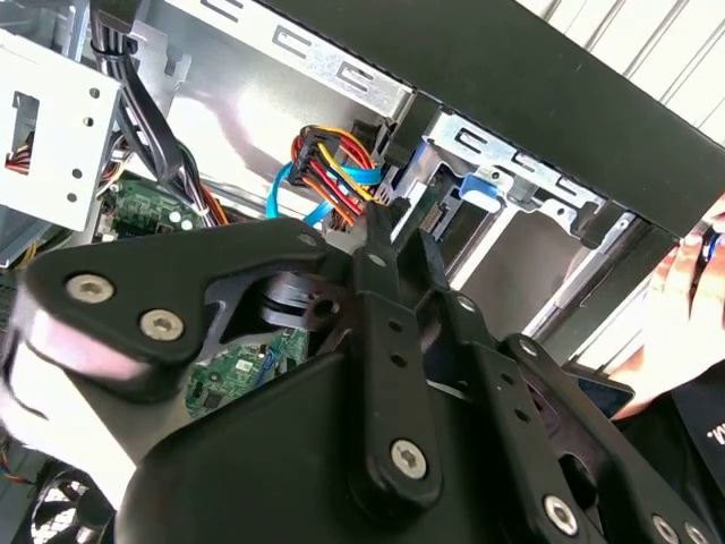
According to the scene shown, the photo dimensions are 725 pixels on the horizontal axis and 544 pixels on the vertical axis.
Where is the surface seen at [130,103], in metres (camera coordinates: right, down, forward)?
(-0.093, -0.067, 0.180)

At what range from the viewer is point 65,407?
0.219 ft

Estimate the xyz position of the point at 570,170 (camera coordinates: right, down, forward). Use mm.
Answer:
(78, -37, 166)

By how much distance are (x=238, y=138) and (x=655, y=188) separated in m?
0.257

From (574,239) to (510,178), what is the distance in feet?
0.212

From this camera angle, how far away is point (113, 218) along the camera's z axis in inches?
12.68

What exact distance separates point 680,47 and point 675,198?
22.0cm

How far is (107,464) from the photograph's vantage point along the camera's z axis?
6.3cm

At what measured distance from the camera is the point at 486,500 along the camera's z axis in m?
0.073

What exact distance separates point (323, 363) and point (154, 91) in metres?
0.220

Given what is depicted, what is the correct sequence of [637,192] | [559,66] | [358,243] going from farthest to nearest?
[637,192] > [559,66] > [358,243]

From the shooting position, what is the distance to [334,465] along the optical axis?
0.067 meters

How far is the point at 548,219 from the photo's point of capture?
0.256 metres

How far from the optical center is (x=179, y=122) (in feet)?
1.013

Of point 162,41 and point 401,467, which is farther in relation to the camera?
point 162,41

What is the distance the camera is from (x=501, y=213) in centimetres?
19.5

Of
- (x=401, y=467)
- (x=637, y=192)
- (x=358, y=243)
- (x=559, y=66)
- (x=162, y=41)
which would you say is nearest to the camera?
(x=401, y=467)

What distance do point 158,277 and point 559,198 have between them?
16.5cm

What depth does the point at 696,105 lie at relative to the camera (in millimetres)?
340

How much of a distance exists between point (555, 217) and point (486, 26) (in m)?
0.089

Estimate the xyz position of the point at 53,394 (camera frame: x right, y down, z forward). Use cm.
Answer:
(-4.7, 1.9, 6.7)

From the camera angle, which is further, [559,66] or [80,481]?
[80,481]

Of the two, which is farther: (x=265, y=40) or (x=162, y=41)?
(x=162, y=41)
